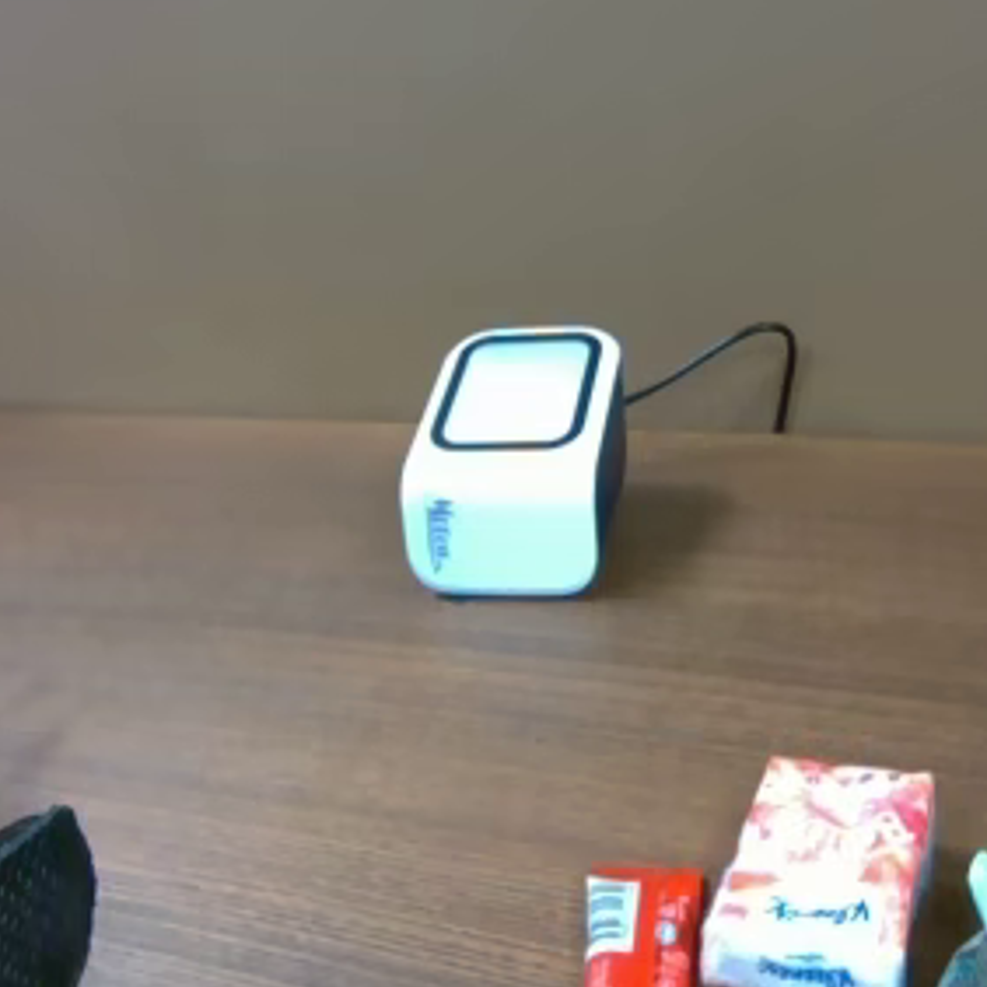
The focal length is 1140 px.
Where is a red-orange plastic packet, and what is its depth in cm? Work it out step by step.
Pixel: (642, 901)
Endpoints: (585, 977), (693, 983)
Span in pixels = sqrt((693 - 585)^2 + (983 - 977)^2) = 108 px
Actual span ≈ 2.9 cm
Distance from the camera = focal length * actual span / span in pixels = 1140 * 2.9 / 108 = 30.6 cm
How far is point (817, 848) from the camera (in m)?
0.316
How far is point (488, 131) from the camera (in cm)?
61.6
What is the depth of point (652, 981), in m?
0.298
